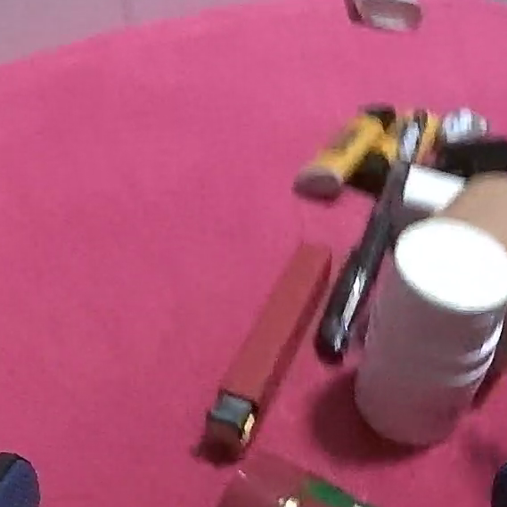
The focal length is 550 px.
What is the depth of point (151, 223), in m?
0.23
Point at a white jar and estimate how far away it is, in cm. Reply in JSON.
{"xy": [446, 291], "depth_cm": 12.0}
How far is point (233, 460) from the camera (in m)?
0.15
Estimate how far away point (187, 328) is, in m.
0.19
